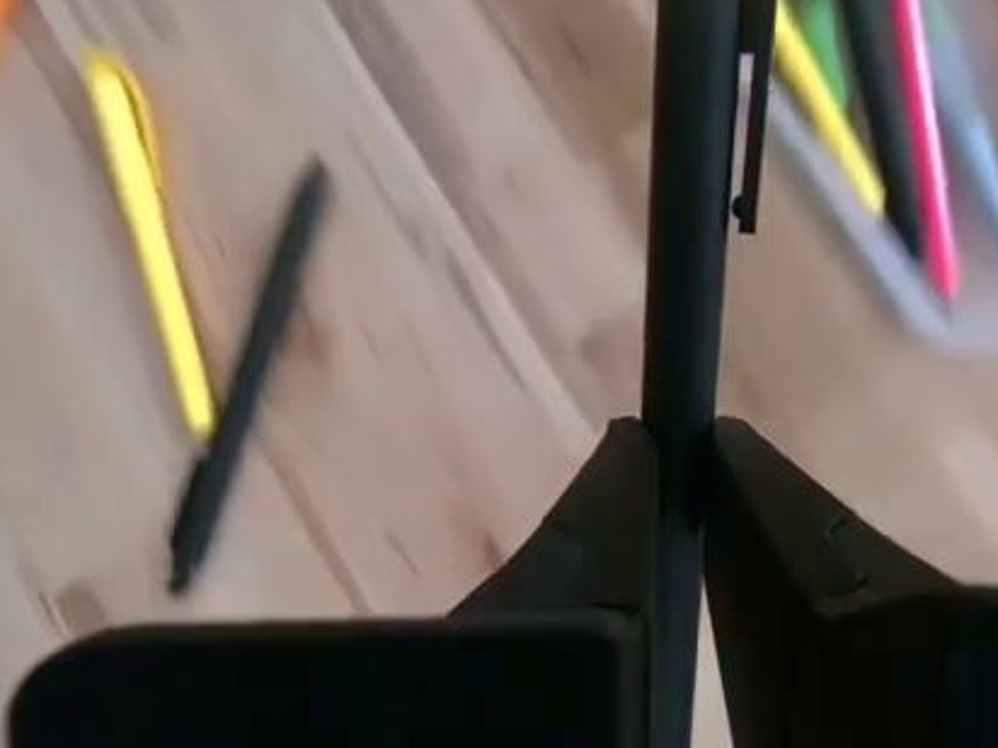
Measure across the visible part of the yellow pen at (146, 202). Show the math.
Physical size ≈ 13.6 cm
Endpoints: (104, 50), (209, 431)
Apparent size = √((209 − 104)² + (431 − 50)²) = 395 px
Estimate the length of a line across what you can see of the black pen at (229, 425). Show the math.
Physical size ≈ 14.5 cm
Endpoints: (171, 592), (321, 163)
Apparent size = √((321 − 171)² + (592 − 163)²) = 454 px
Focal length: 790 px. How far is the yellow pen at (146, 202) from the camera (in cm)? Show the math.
Distance from the camera = focal length × physical size ÷ apparent size = 790 × 13.6 ÷ 395 = 27.2 cm
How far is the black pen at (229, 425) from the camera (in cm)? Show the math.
Distance from the camera = focal length × physical size ÷ apparent size = 790 × 14.5 ÷ 454 = 25.2 cm
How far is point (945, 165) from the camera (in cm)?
24.9
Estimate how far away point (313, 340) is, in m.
0.257
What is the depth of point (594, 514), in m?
0.074
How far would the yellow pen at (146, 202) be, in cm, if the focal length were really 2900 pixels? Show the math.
Distance from the camera = focal length × physical size ÷ apparent size = 2900 × 13.6 ÷ 395 = 99.8 cm
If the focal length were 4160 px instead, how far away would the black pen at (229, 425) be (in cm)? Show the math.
Distance from the camera = focal length × physical size ÷ apparent size = 4160 × 14.5 ÷ 454 = 132.9 cm
